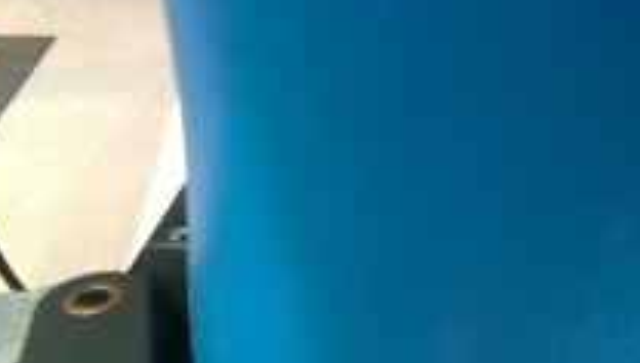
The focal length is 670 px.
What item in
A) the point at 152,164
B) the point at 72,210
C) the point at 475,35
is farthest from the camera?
the point at 152,164

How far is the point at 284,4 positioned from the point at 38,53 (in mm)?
1824

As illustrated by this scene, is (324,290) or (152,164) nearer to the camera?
(324,290)

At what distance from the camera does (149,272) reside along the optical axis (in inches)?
3.47

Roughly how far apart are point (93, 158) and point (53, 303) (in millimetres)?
1363

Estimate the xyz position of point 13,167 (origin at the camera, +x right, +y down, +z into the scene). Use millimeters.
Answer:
(-599, -30, 1356)

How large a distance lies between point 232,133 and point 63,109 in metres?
1.570

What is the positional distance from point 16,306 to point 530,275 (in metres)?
0.337

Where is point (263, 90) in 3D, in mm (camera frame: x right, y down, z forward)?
(-4, -6, 45)

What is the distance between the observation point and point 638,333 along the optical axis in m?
0.049

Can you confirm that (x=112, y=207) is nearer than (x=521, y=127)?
No

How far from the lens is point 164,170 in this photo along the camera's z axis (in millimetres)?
280

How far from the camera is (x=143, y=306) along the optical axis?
77 mm

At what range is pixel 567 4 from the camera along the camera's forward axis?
3.6cm

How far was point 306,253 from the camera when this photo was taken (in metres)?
0.051

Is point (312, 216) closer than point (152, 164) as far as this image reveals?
Yes

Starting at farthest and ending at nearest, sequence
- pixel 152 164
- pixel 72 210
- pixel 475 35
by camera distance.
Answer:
1. pixel 152 164
2. pixel 72 210
3. pixel 475 35

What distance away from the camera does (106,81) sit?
1593 millimetres

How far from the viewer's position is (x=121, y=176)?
4.350 feet

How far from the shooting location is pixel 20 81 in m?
1.602

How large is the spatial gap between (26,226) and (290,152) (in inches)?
50.74

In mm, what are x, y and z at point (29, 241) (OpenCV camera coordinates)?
(-498, 101, 1193)

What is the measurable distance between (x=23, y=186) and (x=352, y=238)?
1.383m
